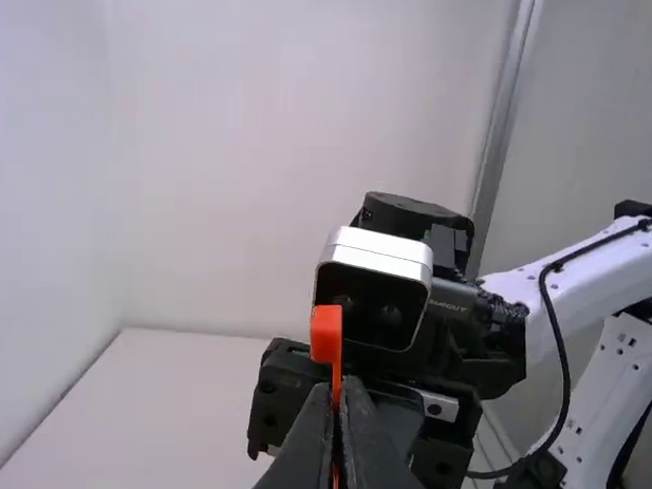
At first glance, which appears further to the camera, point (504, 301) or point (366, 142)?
point (366, 142)

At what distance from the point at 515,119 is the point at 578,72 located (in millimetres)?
170

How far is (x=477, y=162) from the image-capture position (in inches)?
35.31

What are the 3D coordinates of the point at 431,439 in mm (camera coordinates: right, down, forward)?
(49, 90, 187)

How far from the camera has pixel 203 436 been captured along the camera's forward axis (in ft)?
2.275

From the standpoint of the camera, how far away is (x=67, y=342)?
780 millimetres

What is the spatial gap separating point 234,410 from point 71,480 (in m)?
0.263

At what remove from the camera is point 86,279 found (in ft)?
2.730

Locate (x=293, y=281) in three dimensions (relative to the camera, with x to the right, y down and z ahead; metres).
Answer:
(-0.077, 0.087, 0.974)

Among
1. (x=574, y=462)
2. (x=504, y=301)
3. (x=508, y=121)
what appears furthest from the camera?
(x=508, y=121)

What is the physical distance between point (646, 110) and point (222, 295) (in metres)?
0.869

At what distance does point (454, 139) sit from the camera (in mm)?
881

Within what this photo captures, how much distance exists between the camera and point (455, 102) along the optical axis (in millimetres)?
859

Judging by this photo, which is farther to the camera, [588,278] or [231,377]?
[231,377]

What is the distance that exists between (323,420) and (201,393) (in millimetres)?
810

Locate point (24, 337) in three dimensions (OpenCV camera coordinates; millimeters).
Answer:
(-480, 148, 660)

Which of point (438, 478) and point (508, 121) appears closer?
point (438, 478)

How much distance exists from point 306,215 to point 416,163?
0.267m

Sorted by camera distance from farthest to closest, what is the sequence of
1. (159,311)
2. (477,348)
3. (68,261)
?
1. (159,311)
2. (68,261)
3. (477,348)

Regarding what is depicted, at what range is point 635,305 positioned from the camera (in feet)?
1.276

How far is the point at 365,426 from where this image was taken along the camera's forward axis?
6.8 centimetres

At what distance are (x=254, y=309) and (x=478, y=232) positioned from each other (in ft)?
1.814

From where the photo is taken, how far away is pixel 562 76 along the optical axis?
2.403ft
